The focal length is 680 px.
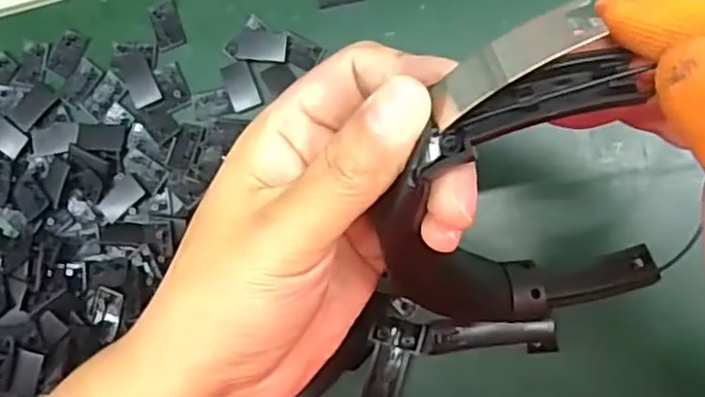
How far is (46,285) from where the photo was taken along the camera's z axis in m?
0.355

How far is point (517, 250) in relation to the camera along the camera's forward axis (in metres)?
0.378

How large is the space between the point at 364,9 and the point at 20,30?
0.192 meters

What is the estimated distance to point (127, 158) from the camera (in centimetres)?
36.1

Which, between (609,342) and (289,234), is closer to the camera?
(289,234)

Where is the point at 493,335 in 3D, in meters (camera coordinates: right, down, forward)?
(0.068, 0.066, 0.332)

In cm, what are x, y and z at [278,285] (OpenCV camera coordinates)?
(-2.0, 2.4, 18.6)

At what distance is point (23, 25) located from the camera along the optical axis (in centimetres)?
37.5

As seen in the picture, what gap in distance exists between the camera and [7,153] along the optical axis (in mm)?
366

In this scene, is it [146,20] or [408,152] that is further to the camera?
[146,20]

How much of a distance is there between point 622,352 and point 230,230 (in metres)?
0.232

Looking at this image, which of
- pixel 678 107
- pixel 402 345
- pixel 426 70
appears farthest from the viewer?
pixel 402 345

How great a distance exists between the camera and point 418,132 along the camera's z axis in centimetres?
17.9

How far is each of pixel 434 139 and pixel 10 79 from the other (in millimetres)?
288

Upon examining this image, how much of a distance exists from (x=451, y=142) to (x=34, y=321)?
270 mm

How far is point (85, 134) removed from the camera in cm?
36.5

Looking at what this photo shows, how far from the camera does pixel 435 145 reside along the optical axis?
18.1cm

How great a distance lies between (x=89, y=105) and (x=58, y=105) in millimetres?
17

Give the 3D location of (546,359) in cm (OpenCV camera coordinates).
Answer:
(9.7, 8.0, 34.4)

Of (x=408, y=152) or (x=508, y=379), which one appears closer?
(x=408, y=152)

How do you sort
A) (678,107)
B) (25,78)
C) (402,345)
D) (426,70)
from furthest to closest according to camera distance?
(25,78), (402,345), (426,70), (678,107)

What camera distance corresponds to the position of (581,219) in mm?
365

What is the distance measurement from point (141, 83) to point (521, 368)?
0.248m
